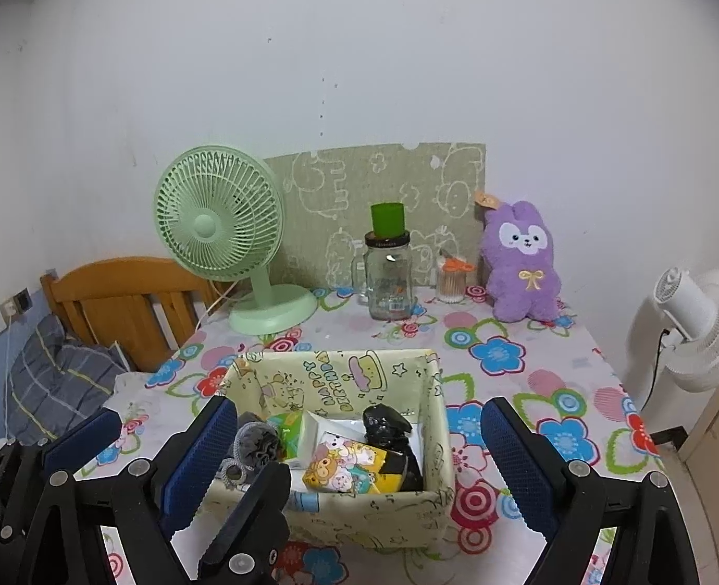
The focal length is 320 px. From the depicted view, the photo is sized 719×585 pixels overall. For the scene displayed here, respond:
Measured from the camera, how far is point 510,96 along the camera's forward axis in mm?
456

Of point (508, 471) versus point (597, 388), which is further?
point (597, 388)

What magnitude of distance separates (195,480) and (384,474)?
0.567ft

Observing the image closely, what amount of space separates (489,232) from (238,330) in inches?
18.60

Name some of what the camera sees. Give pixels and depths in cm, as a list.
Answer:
- wooden bed headboard [116, 299]: 75.5 cm
- pale green desk fan [220, 226]: 40.4 cm
- cream cartoon-printed fabric box [434, 455]: 19.4 cm
- purple plush rabbit [522, 267]: 46.6 cm
- flower-printed cloth [507, 351]: 41.7 cm
- green cap [388, 221]: 47.0 cm

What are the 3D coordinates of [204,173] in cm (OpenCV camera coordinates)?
(-20.9, -16.5, 38.0)

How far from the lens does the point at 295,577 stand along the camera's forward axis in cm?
17.5

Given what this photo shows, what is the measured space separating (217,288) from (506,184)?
636 mm

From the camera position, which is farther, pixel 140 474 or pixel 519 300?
pixel 519 300

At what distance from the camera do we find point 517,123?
0.477 m

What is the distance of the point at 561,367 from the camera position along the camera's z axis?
0.366 m

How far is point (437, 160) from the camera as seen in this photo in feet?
1.761

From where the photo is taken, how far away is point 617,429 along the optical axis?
0.251m

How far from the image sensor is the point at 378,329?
507 mm

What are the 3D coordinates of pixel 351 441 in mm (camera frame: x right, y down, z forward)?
(-6, 120, 240)

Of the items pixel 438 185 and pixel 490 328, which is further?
pixel 438 185

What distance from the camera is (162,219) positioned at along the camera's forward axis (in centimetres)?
42.0

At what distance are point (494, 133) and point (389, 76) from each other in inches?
8.33
